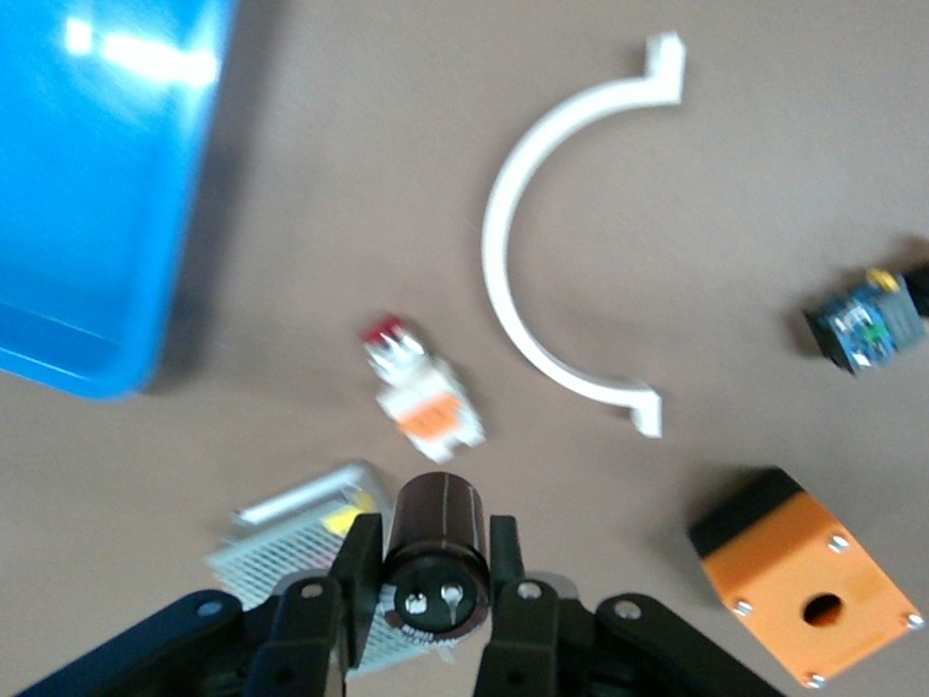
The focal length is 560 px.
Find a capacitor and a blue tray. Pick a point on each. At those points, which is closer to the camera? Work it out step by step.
Capacitor: at (437, 577), depth ≈ 14.3 cm
Blue tray: at (108, 80), depth ≈ 28.8 cm
Compare the depths: 14.3 < 28.8
Closer: capacitor
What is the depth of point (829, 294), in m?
0.305
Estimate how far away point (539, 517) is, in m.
0.350
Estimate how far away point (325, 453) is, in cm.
34.4
